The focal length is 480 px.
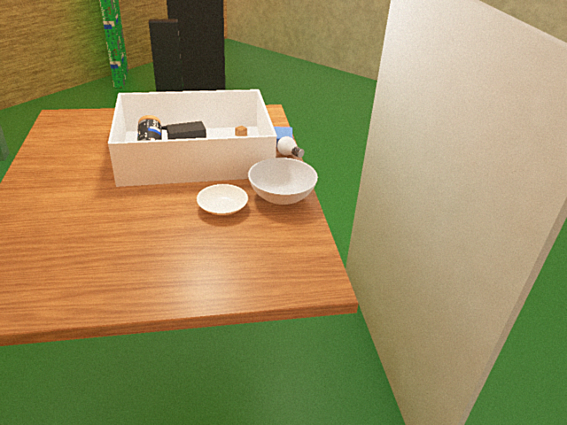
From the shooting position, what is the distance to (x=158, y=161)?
117.2cm

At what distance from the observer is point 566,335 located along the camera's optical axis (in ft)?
6.348

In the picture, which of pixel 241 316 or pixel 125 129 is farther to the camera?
pixel 125 129

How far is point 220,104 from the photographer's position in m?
1.427

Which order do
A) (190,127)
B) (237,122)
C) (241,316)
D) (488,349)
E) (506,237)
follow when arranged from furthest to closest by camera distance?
1. (237,122)
2. (190,127)
3. (488,349)
4. (506,237)
5. (241,316)

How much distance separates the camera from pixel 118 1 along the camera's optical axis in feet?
12.201

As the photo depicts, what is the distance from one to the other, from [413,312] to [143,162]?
911mm

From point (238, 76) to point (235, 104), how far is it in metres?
2.774

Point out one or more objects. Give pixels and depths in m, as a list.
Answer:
- bulb (289,147): 1.324 m

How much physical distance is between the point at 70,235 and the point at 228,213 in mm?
341

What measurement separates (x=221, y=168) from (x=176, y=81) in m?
1.447

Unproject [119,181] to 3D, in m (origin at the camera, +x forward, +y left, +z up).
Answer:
(1.183, 0.405, 0.078)

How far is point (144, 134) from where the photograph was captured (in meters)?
1.261

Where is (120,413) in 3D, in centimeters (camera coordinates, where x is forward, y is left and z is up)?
(157.0, 53.2, -65.9)

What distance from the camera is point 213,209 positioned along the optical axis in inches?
44.36

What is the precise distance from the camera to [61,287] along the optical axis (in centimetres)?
90.8

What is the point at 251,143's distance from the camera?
1192 mm

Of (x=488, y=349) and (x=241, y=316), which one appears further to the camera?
(x=488, y=349)
